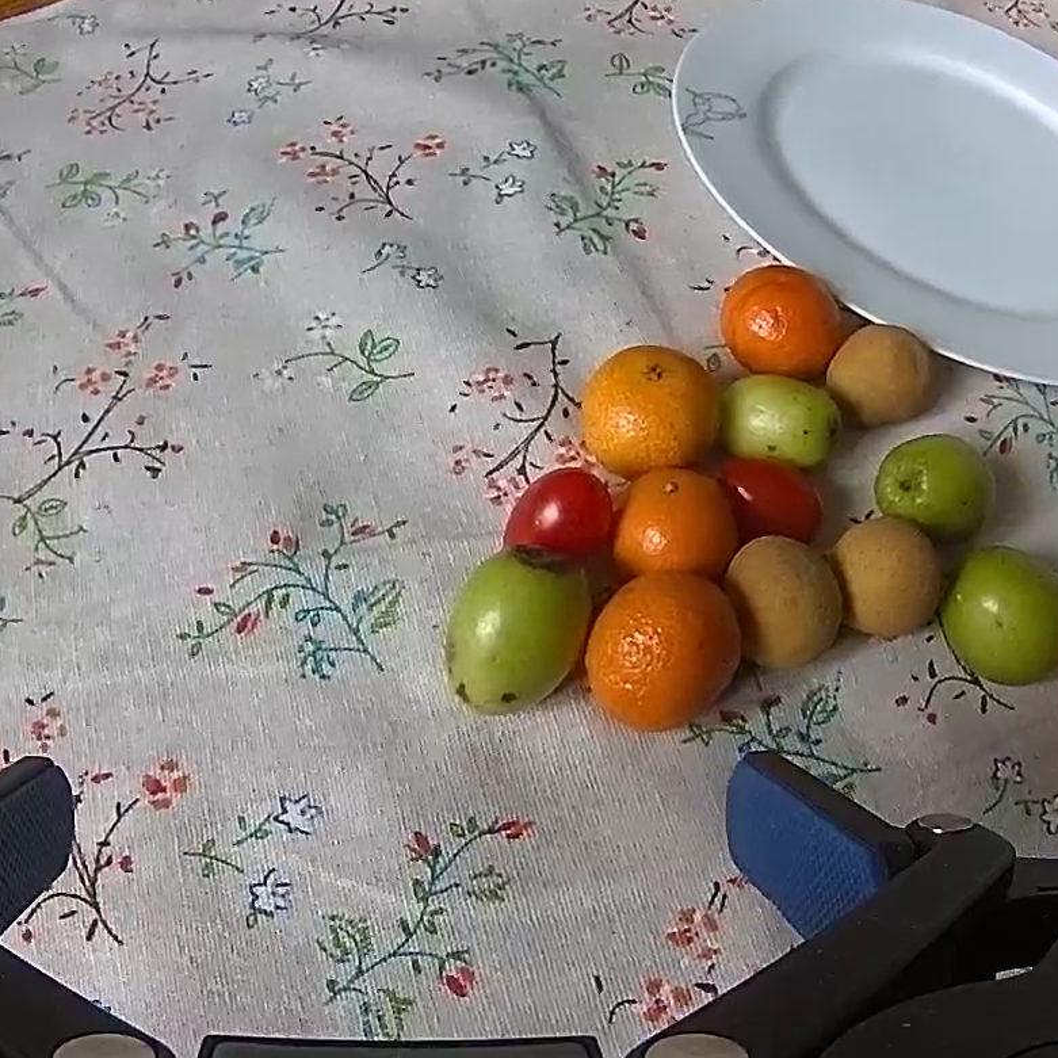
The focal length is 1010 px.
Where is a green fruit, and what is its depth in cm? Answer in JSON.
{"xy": [518, 627], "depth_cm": 19.6}
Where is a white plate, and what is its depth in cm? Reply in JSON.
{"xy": [977, 199], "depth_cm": 28.6}
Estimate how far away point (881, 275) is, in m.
0.263
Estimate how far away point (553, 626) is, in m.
0.196
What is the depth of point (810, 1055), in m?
0.062
